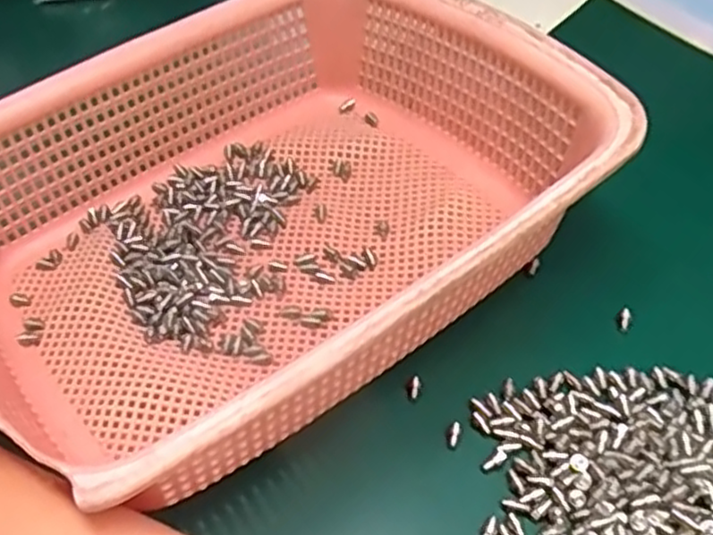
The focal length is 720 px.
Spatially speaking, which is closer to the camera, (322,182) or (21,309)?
(21,309)

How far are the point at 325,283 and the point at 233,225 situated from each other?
0.205 feet

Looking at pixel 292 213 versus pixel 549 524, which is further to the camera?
pixel 292 213

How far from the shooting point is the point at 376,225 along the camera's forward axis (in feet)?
1.22

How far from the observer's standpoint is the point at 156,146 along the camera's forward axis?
390 millimetres

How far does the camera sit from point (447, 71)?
1.282ft

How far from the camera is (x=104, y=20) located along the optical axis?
566 millimetres

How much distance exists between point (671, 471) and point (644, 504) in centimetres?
1.7

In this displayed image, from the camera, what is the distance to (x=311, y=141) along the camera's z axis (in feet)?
1.36

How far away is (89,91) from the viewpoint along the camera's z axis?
0.35 m

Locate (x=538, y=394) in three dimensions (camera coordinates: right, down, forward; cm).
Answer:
(7.4, 5.3, 30.6)

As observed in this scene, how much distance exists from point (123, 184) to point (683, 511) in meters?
0.30

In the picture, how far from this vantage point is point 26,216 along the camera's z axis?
35.6 centimetres

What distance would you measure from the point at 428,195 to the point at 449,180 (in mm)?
17

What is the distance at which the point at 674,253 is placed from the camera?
36.4 centimetres

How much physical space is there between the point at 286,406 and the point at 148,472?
0.214 feet

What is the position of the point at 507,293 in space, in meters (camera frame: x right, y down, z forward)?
(0.067, 0.012, 0.337)

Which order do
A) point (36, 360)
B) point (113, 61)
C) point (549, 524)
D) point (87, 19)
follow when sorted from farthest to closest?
point (87, 19) → point (113, 61) → point (36, 360) → point (549, 524)

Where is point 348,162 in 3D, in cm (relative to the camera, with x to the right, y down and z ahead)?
(-0.6, -5.8, 40.4)

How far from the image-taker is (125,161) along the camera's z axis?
15.05 inches

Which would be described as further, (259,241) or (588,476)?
(259,241)

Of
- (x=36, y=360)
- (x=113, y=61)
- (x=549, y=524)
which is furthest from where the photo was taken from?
(x=113, y=61)

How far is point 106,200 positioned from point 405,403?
0.20 metres
